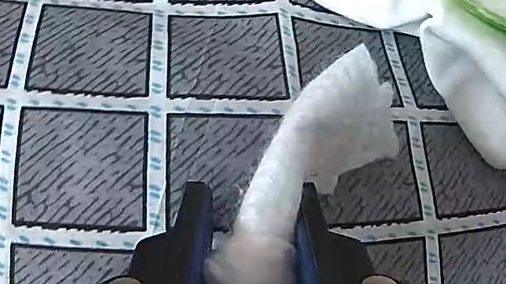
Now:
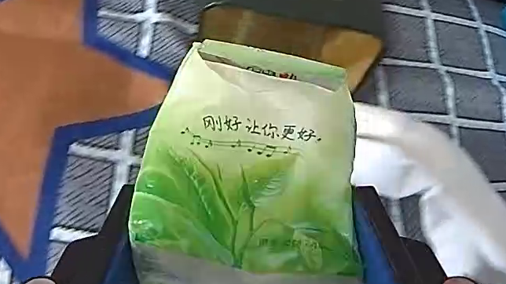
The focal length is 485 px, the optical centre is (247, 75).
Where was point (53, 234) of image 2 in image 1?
out of view
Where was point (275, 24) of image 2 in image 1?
out of view
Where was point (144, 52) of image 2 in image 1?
out of view
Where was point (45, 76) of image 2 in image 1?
out of view
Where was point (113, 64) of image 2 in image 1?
out of view
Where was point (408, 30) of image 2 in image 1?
out of view
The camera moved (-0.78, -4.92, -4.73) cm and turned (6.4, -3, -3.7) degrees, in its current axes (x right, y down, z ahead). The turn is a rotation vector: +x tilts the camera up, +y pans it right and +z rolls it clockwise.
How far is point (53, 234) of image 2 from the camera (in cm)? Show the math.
In image 1: out of view, so can't triangulate
Depth ≈ 17.7 cm
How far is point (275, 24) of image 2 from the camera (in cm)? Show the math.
In image 1: out of view, so can't triangulate
Depth ≈ 19.3 cm
